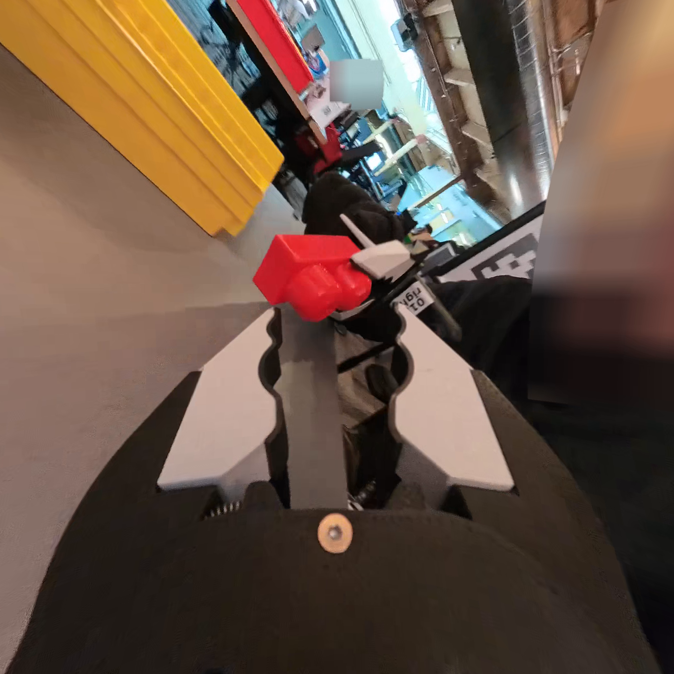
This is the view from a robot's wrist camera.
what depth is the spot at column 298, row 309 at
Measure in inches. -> 5.7 inches
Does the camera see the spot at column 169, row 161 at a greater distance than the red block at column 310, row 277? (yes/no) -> yes
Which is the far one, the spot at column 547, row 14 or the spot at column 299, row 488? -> the spot at column 547, row 14
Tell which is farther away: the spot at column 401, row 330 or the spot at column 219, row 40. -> the spot at column 219, row 40
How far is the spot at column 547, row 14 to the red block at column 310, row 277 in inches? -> 179.2 inches
